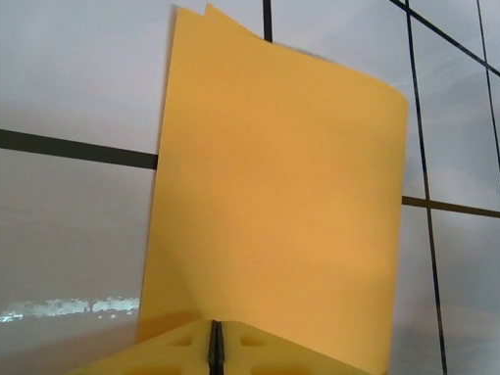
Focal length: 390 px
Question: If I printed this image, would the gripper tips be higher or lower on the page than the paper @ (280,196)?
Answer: lower

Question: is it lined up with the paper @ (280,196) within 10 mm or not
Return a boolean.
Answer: false

